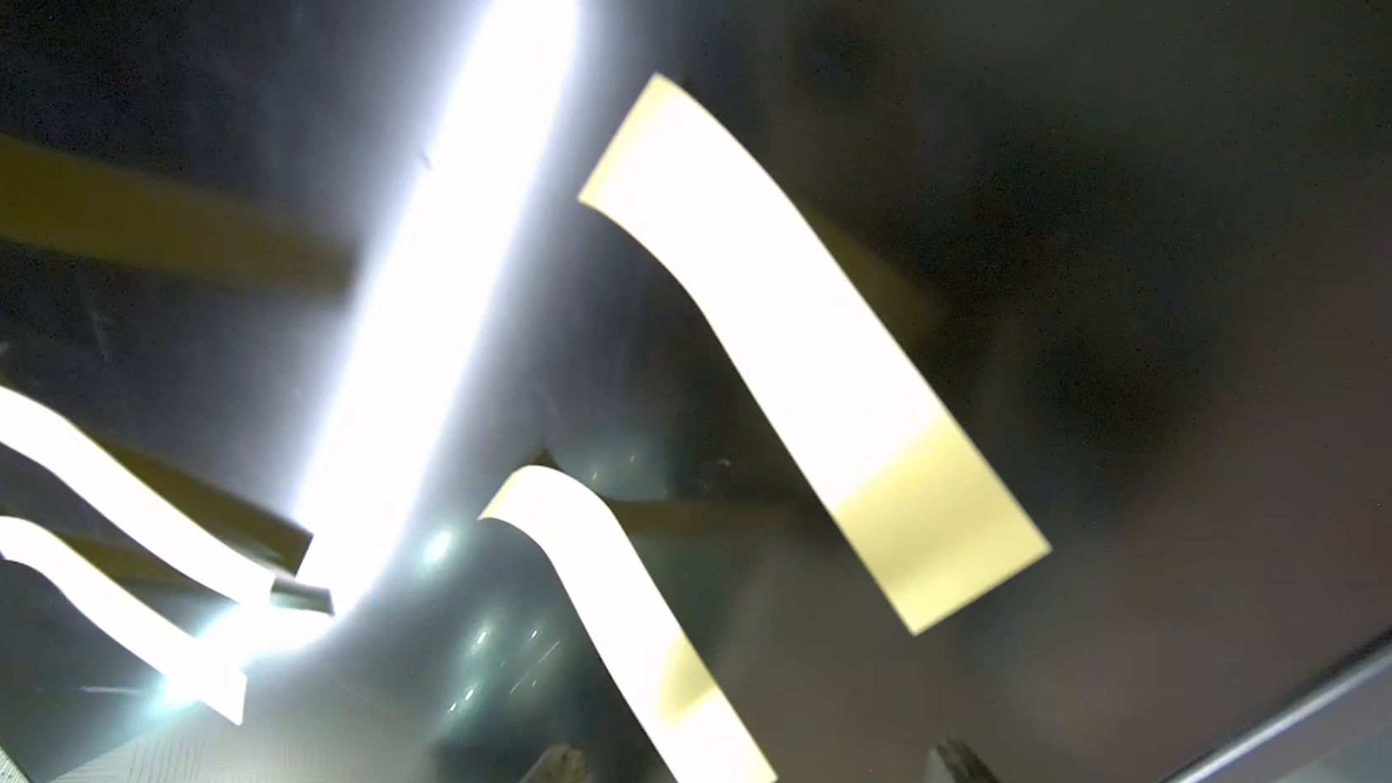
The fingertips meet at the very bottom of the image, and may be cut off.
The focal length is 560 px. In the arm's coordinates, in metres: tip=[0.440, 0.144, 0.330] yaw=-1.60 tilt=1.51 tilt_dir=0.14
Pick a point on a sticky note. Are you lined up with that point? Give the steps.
Sticky note: at (640, 651)
Where the gripper would land, going straight down: (752, 780)
Offset right in the picture ≈ -0.003 m
Offset up in the picture ≈ 0.019 m
Picture right, in the arm's axes = (cos(yaw), sin(yaw)) = (cos(-1.60), sin(-1.60)) = (-0.029, -1.000)
Picture up, in the arm's axes = (-sin(yaw), cos(yaw)) = (1.000, -0.029)
Move = offset right × picture right + offset up × picture up = -0.003 × (-0.029, -1.000) + 0.019 × (1.000, -0.029) = (0.019, 0.002) m
Goal = tip + move = (0.440, 0.144) + (0.019, 0.002) = (0.459, 0.146) m
Length of the move = √(0.019² + 0.002²) = 0.019 m
Lined up (within 0.02 m)? 0.019 < 0.02, so yes
